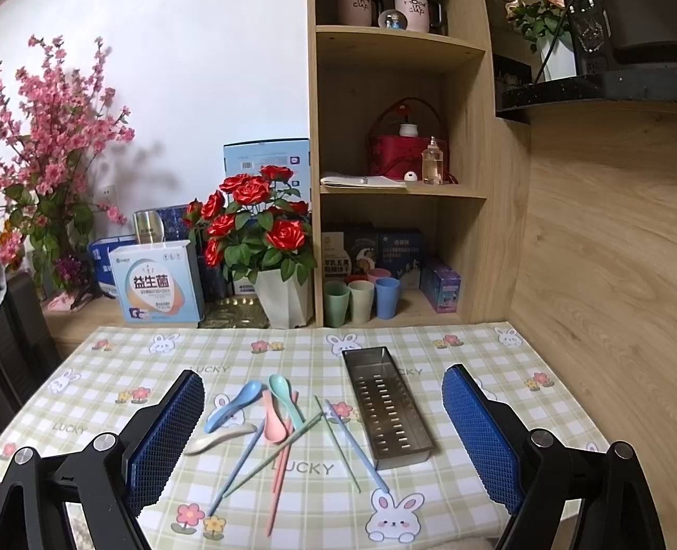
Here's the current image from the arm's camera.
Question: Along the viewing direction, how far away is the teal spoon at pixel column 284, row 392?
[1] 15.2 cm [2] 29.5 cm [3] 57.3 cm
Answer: 3

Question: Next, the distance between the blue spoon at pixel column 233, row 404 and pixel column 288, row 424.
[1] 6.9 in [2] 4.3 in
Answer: 2

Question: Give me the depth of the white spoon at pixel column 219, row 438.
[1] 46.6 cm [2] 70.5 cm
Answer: 1

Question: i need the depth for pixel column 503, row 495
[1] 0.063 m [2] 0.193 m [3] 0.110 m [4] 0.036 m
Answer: 1

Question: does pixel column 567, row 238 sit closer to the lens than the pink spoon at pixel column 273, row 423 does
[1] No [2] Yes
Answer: 1

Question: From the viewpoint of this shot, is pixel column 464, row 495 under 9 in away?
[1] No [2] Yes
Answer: 1

